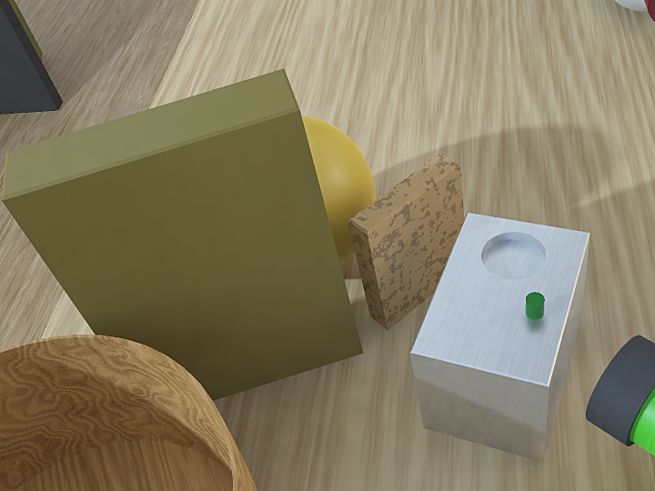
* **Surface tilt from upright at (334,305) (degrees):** 0°
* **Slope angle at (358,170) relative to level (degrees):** 63°
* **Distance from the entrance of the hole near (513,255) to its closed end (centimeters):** 0.4cm
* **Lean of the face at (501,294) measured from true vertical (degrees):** 90°
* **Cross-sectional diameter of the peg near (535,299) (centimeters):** 0.5cm
